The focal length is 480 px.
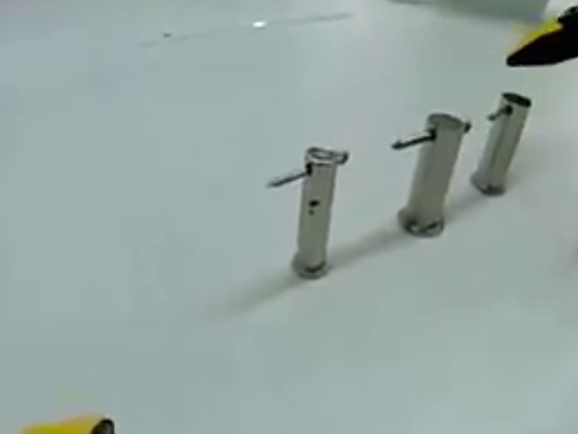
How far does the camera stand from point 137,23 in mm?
542

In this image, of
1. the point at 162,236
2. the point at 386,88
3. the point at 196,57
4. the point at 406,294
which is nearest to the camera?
the point at 406,294

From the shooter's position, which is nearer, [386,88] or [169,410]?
[169,410]

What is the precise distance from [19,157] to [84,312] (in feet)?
0.53

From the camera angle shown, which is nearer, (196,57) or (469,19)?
(196,57)

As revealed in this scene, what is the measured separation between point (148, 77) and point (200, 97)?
6.9cm

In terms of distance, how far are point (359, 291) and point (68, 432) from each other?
153 millimetres

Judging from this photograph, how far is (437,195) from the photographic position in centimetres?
24.0

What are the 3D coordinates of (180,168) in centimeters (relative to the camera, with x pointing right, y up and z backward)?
(-6.9, 3.0, -29.2)

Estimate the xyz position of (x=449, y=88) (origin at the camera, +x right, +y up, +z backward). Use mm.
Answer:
(151, 125, -425)

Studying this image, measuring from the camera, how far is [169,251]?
0.769ft

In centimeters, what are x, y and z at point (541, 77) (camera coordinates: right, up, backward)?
(29.9, 17.3, -49.6)

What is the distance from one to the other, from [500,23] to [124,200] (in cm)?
69.9

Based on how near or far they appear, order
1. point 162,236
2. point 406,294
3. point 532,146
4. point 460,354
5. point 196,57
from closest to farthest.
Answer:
point 460,354, point 406,294, point 162,236, point 532,146, point 196,57

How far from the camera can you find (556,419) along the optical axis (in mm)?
161

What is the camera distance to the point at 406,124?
0.36 metres

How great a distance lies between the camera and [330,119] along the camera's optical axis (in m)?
0.35

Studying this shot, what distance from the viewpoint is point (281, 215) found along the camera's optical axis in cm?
26.1

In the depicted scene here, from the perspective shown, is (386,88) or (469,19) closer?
(386,88)

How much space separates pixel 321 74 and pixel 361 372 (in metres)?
0.31

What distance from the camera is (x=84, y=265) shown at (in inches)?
8.79

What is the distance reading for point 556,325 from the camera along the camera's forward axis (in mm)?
201

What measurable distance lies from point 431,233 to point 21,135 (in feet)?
0.99
